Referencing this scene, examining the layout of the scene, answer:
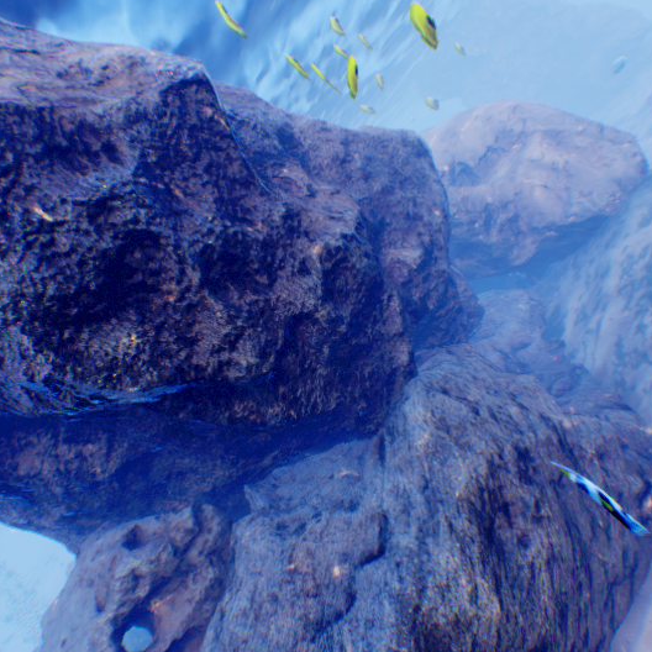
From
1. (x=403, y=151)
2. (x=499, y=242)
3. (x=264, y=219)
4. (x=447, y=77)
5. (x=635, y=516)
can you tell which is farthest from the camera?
(x=447, y=77)

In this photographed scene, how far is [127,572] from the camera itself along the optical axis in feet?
16.1

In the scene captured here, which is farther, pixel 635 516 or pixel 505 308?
pixel 505 308

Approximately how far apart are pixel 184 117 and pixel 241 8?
976 cm

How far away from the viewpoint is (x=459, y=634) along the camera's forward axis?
11.8 ft

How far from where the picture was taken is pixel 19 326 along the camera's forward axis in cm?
300

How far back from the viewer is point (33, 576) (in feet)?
156

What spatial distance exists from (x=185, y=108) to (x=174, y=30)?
7.85 m

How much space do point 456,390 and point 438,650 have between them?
326 cm

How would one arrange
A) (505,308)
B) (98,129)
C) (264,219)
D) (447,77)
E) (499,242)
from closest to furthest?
1. (98,129)
2. (264,219)
3. (499,242)
4. (505,308)
5. (447,77)

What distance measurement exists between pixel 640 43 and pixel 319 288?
118ft

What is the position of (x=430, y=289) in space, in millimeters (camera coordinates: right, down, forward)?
(1925, -664, 7402)

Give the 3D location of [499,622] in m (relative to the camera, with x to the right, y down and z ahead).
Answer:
(1.63, 2.79, 3.69)

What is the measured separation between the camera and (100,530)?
562 centimetres

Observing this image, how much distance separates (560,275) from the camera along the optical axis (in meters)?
11.7

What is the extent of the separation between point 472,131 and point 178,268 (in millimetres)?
12474

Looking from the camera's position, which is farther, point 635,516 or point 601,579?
point 635,516

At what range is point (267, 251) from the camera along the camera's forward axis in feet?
15.0

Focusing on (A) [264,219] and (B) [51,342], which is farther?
(A) [264,219]

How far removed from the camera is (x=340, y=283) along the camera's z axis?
515 centimetres

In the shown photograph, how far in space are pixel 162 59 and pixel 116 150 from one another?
1500 millimetres

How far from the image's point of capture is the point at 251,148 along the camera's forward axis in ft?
20.2

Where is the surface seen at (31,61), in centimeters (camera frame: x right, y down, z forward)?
(-335, -301, 447)
